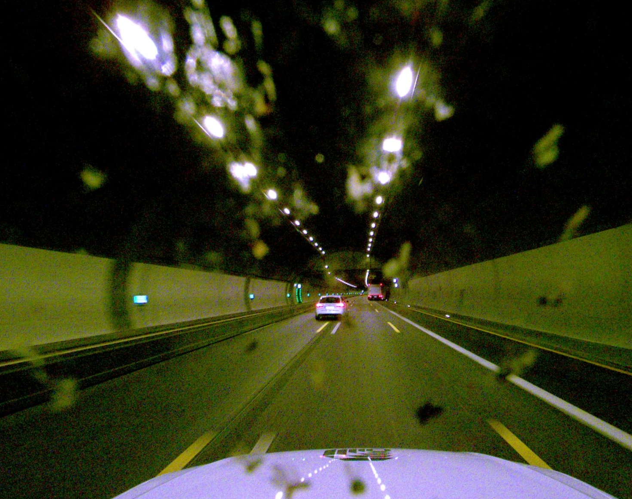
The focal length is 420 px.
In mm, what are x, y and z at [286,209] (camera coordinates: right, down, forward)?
(-1944, -2650, 29760)

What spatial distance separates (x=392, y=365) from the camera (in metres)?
8.31

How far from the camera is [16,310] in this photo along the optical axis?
12925 mm

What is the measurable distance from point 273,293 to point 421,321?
97.7 ft

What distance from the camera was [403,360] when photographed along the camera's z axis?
29.3ft

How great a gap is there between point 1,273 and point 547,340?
15669mm

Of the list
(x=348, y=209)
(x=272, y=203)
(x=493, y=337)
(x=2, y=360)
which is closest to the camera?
(x=2, y=360)

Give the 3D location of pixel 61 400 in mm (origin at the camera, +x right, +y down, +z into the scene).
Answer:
(-3644, 2175, 6173)

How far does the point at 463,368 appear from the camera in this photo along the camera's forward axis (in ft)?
25.9

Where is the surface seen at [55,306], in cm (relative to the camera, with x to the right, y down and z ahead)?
(-861, 193, 1457)

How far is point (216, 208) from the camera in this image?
75.3 feet

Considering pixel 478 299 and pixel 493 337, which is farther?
pixel 478 299

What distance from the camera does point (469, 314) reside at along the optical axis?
76.8 ft

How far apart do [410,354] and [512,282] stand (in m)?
9.92

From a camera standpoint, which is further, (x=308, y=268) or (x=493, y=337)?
(x=308, y=268)

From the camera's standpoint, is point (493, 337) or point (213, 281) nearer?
point (493, 337)

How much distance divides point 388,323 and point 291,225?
16834 mm

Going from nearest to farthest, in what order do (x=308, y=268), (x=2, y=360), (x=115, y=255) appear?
(x=2, y=360) < (x=115, y=255) < (x=308, y=268)

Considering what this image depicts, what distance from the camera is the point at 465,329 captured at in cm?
1591

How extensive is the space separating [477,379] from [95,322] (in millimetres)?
14644

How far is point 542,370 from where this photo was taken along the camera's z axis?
7.39 meters

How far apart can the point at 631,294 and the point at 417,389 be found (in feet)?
23.1

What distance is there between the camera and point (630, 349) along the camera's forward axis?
9.00m
